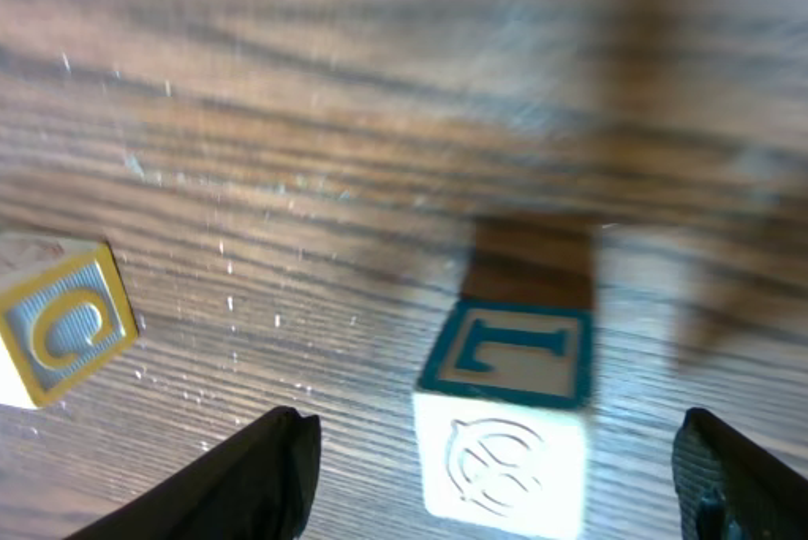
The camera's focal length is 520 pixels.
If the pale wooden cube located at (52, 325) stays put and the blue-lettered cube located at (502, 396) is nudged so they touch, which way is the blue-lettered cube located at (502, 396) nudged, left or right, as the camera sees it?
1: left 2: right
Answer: 1: left
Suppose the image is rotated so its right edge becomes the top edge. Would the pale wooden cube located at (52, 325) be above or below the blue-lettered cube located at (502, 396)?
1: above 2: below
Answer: 2: below
